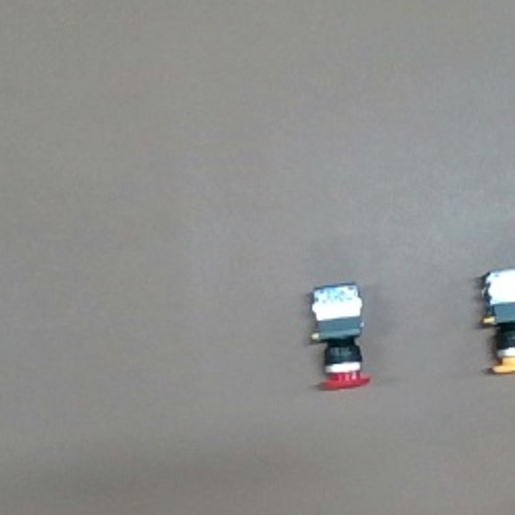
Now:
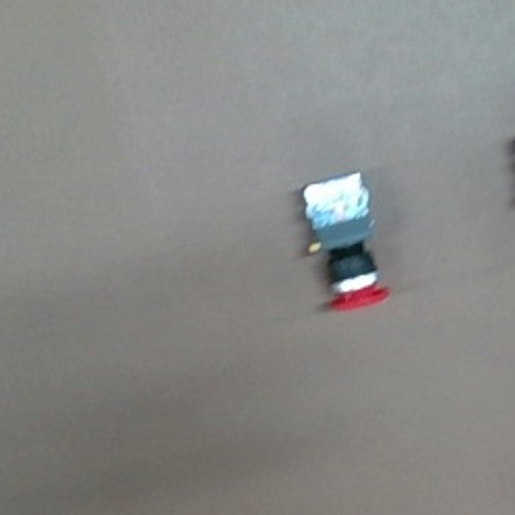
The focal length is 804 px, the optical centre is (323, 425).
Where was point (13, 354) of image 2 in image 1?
[67, 389]
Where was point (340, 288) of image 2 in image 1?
[331, 371]
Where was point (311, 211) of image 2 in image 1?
[316, 308]
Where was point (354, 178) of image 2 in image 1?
[352, 288]
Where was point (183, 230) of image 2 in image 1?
[216, 311]
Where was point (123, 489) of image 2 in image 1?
[132, 513]
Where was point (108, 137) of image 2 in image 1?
[173, 235]
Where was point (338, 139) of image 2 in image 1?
[345, 259]
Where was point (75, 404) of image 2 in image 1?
[107, 436]
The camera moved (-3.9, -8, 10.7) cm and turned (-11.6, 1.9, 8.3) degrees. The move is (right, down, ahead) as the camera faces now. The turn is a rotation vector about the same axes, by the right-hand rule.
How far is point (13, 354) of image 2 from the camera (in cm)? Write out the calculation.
Same point in image 1: (67, 389)
Lens distortion: small
Corrected for the turn = (67, 389) rotated by (11.6, -1.9, -8.3) degrees = (16, 263)
Parallax in y = 263 − 354 = -91 px
Pixels from centre = 263 − 425 = -162 px
Depth = (focal length × move down − pixels from centre × move ahead) ÷ parallax = (804 × (-8) − (-162) × 10.7) ÷ (-91) = (-6432 − (-1733.4)) ÷ (-91) = -4698.6 ÷ (-91) = 51.6 cm
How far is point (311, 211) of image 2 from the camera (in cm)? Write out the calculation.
Same point in image 1: (316, 308)
Lens distortion: small
Corrected for the turn = (316, 308) rotated by (11.6, -1.9, -8.3) degrees = (258, 139)
Parallax in y = 139 − 211 = -72 px
Pixels from centre = 139 − 425 = -286 px
Depth = (focal length × move down − pixels from centre × move ahead) ÷ parallax = (804 × (-8) − (-286) × 10.7) ÷ (-72) = (-6432 − (-3060.2)) ÷ (-72) = -3371.8 ÷ (-72) = 46.8 cm
